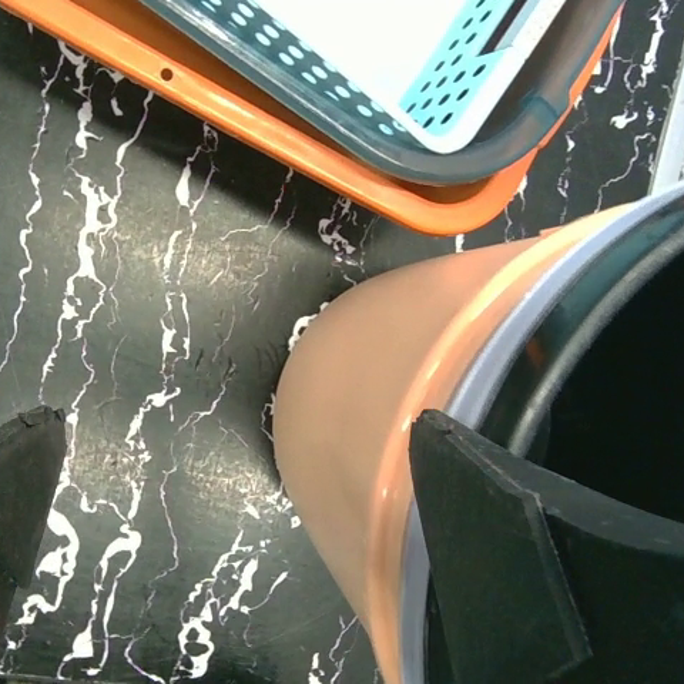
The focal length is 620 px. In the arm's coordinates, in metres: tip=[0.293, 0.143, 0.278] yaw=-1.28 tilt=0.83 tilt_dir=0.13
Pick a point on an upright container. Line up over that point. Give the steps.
Upright container: pixel (356, 426)
Where the gripper would land: (179, 354)
Offset right in the picture ≈ 0.057 m
Offset up in the picture ≈ -0.017 m
Picture right, in the arm's axes = (cos(yaw), sin(yaw)) = (cos(-1.28), sin(-1.28)) = (0.287, -0.958)
Picture up, in the arm's axes = (-sin(yaw), cos(yaw)) = (0.958, 0.287)
Move = offset right × picture right + offset up × picture up = 0.057 × (0.287, -0.958) + (-0.017) × (0.958, 0.287) = (0.000, -0.059) m
Goal = tip + move = (0.293, 0.143) + (0.000, -0.059) = (0.293, 0.084) m
Length of the move = √(0.000² + (-0.059)²) = 0.059 m
Lined up before moving (within 0.02 m)? 0.059 ≥ 0.02, so no
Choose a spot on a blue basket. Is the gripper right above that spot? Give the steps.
Blue basket: pixel (329, 79)
Where the gripper would land: (179, 354)
Offset right in the picture ≈ 0.061 m
Offset up in the picture ≈ 0.131 m
Picture right, in the arm's axes = (cos(yaw), sin(yaw)) = (cos(-1.28), sin(-1.28)) = (0.287, -0.958)
Picture up, in the arm's axes = (-sin(yaw), cos(yaw)) = (0.958, 0.287)
Move = offset right × picture right + offset up × picture up = 0.061 × (0.287, -0.958) + 0.131 × (0.958, 0.287) = (0.143, -0.021) m
Goal = tip + move = (0.293, 0.143) + (0.143, -0.021) = (0.436, 0.122) m
Length of the move = √(0.143² + (-0.021)²) = 0.145 m
Lined up (within 0.02 m)? 0.145 ≥ 0.02, so no
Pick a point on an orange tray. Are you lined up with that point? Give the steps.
Orange tray: pixel (230, 107)
Where the gripper would land: (179, 354)
Offset right in the picture ≈ 0.020 m
Offset up in the picture ≈ 0.127 m
Picture right, in the arm's axes = (cos(yaw), sin(yaw)) = (cos(-1.28), sin(-1.28)) = (0.287, -0.958)
Picture up, in the arm's axes = (-sin(yaw), cos(yaw)) = (0.958, 0.287)
Move = offset right × picture right + offset up × picture up = 0.020 × (0.287, -0.958) + 0.127 × (0.958, 0.287) = (0.127, 0.017) m
Goal = tip + move = (0.293, 0.143) + (0.127, 0.017) = (0.420, 0.160) m
Length of the move = √(0.127² + 0.017²) = 0.128 m
Lined up (within 0.02 m)? 0.128 ≥ 0.02, so no
